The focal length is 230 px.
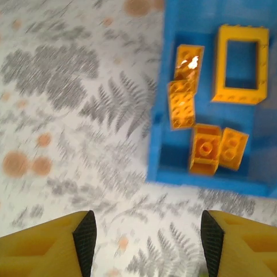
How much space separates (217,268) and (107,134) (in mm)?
271

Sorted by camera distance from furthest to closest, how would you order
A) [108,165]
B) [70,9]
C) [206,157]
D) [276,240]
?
[70,9] > [108,165] > [206,157] > [276,240]

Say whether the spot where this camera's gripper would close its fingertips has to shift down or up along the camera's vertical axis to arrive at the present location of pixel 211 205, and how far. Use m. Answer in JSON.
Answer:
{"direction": "down", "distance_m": 0.059}

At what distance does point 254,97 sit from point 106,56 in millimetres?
219

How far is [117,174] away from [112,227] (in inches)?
2.96

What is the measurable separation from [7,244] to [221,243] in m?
0.065

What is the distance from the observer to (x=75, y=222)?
0.078 m

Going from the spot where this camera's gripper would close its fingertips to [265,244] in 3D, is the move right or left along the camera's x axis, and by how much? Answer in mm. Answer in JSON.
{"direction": "right", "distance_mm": 36}

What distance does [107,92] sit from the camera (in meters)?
0.337

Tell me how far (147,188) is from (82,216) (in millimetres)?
241

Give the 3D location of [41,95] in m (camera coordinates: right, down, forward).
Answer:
(-0.147, -0.065, 0.344)

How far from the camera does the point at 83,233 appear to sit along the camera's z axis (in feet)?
0.259

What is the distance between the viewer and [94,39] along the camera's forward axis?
0.347 metres

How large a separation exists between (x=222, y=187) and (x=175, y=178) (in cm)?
5.6

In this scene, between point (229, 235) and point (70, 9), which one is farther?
point (70, 9)

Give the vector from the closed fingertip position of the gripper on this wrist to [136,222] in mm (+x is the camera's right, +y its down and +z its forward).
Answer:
(-7, 84, 221)

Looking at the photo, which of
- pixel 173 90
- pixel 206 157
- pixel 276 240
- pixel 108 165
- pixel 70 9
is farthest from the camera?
pixel 70 9

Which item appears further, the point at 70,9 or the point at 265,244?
the point at 70,9

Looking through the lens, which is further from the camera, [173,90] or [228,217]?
[173,90]

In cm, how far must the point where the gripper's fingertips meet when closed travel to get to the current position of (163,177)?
17.2

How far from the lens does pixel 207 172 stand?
10.86 inches

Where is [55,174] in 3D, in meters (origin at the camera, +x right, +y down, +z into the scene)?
(-0.122, 0.053, 0.330)

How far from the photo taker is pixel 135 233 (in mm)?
313

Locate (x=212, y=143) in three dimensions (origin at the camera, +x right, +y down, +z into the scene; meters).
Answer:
(0.093, 0.006, 0.278)

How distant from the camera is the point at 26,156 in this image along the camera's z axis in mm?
336

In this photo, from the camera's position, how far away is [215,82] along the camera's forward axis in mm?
306

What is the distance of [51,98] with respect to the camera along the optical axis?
34.3 cm
